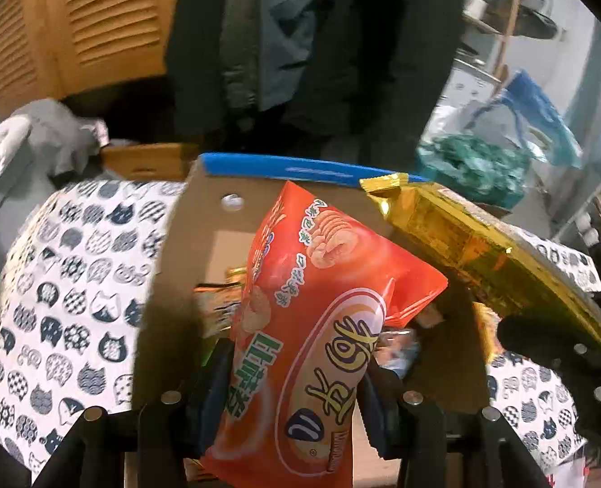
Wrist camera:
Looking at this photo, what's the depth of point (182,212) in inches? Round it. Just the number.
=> 8
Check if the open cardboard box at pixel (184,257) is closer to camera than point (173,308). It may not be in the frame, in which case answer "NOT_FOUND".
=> no
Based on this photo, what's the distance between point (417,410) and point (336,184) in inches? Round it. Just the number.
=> 9
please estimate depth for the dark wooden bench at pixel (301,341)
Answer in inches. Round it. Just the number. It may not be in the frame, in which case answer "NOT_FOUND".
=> NOT_FOUND
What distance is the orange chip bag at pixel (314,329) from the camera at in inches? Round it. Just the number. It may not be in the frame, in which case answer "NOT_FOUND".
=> 4
